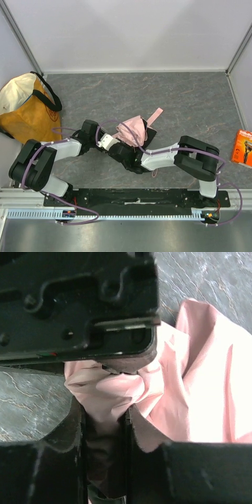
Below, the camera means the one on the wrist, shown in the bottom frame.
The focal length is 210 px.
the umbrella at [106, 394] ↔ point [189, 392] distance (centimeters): 6
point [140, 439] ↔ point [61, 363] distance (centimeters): 7
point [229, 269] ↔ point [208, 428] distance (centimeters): 19
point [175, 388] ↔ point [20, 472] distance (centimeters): 12
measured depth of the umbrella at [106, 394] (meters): 0.12
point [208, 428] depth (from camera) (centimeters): 15
